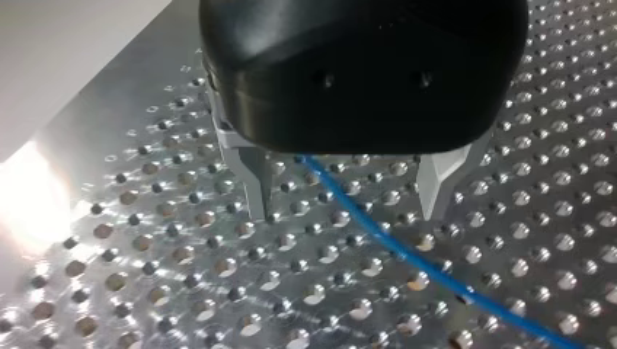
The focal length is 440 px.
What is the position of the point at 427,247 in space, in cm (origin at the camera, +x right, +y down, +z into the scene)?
(5.1, 2.7, 20.0)

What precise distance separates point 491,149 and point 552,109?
0.05 meters

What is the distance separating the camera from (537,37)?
1.008 ft

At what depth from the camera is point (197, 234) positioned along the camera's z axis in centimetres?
20.3

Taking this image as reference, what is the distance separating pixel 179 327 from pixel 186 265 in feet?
0.09

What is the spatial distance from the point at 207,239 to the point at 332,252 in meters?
0.06

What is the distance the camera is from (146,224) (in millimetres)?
206

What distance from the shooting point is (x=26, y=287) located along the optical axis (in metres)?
0.19

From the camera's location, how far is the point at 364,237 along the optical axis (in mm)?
203

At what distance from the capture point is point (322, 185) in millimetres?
222

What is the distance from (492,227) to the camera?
0.21m

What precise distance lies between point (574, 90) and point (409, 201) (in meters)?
0.14

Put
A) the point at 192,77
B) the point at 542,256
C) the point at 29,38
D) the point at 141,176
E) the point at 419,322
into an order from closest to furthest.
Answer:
the point at 419,322
the point at 542,256
the point at 141,176
the point at 192,77
the point at 29,38

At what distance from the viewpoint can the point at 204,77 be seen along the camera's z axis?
27.4 centimetres

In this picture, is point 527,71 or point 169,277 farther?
point 527,71

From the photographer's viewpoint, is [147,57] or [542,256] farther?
[147,57]

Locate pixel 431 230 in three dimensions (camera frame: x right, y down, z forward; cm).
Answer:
(5.5, 2.0, 20.6)

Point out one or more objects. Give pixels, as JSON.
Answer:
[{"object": "blue cable", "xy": [408, 255]}]
